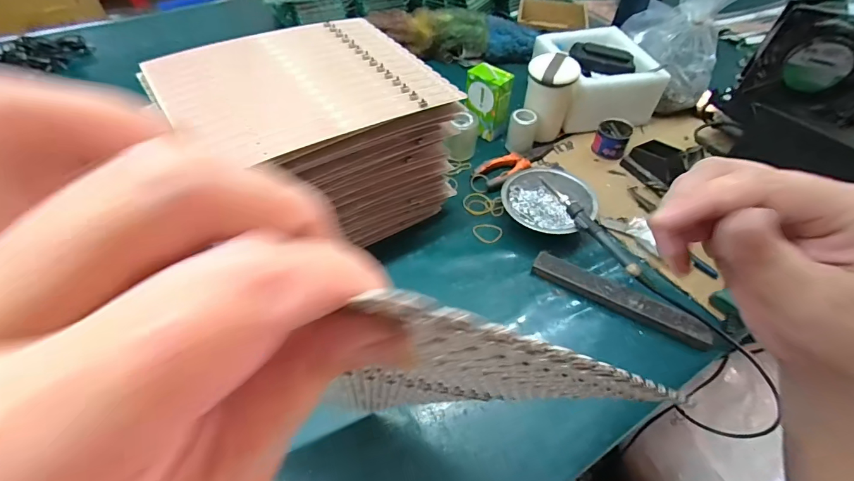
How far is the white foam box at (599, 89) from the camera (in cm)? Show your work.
Opposite edges: (530, 62), (657, 62)
Physical size across the view ≈ 22.1 cm
Size in the image = 657 - 530 = 127 px
Focal length ≈ 410 px
Distance from the camera = focal length * physical size / size in the image = 410 * 22.1 / 127 = 71.3 cm
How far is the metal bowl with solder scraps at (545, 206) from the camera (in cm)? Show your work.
Opposite edges: (500, 195), (598, 207)
Physical size across the view ≈ 14.1 cm
Size in the image = sqrt((598 - 500)^2 + (207 - 195)^2) = 99 px
Distance from the camera = focal length * physical size / size in the image = 410 * 14.1 / 99 = 58.4 cm
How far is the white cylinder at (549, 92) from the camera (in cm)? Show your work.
Opposite edges: (556, 52), (546, 142)
Physical size across the view ≈ 14.7 cm
Size in the image = sqrt((556 - 546)^2 + (142 - 52)^2) = 91 px
Distance from the camera = focal length * physical size / size in the image = 410 * 14.7 / 91 = 66.2 cm
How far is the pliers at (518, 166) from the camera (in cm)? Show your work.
Opposite edges: (486, 190), (553, 144)
Physical size across the view ≈ 13.1 cm
Size in the image = sqrt((553 - 486)^2 + (190 - 144)^2) = 81 px
Distance from the camera = focal length * physical size / size in the image = 410 * 13.1 / 81 = 66.3 cm
